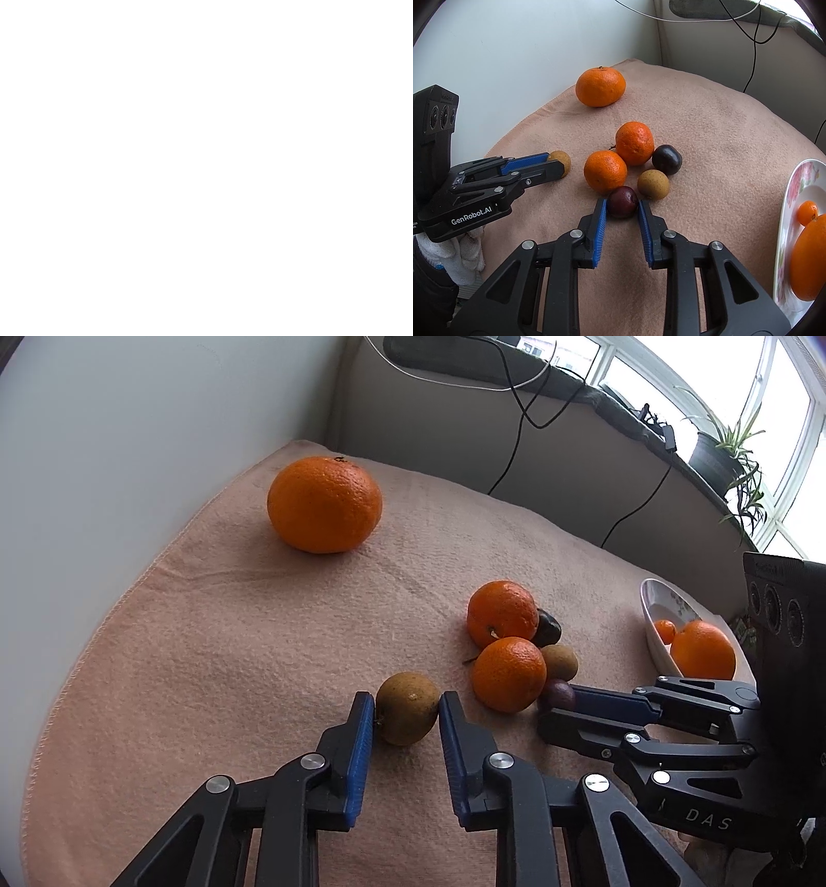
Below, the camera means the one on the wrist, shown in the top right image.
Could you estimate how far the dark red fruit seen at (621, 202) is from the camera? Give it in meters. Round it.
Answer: 0.11
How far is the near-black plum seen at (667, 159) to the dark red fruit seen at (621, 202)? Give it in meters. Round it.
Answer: 0.05
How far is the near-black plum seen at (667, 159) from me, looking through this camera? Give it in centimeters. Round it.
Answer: 13
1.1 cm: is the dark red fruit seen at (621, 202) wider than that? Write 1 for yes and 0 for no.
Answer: 1
